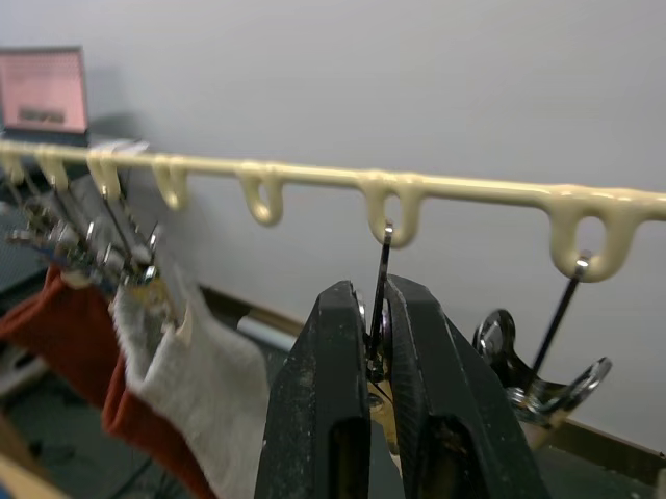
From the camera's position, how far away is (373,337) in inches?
3.69

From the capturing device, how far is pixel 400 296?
8.5cm

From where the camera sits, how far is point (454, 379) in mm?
65

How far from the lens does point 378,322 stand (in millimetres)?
94

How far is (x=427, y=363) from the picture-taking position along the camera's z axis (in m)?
0.068

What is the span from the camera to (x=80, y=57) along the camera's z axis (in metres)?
0.913

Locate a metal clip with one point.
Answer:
[381,272]

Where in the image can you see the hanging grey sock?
(198, 374)

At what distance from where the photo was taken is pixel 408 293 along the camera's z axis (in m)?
0.086

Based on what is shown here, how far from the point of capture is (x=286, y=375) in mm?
70

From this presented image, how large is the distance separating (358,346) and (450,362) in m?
0.016

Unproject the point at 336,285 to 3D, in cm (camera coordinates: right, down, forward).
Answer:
(0.1, 0.9, 9.2)

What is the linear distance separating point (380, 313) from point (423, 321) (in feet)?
0.060

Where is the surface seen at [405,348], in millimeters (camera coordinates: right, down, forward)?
(13, 19, 75)
